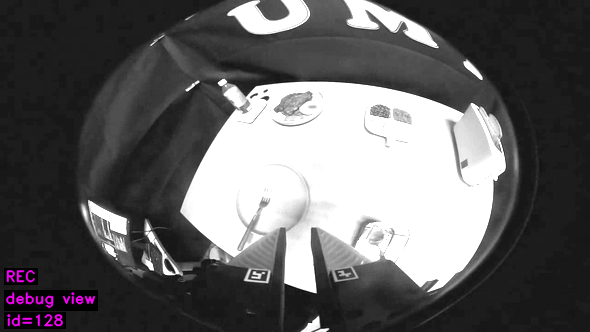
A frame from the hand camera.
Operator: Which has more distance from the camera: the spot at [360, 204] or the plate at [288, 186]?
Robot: The plate at [288, 186].
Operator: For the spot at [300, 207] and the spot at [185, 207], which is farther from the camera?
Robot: The spot at [185, 207].
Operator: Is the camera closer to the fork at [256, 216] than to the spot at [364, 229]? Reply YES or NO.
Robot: NO.
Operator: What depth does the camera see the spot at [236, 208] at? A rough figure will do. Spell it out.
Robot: Thirty-seven centimetres.
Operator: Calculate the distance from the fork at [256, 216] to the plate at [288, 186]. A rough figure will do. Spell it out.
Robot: Twelve centimetres.
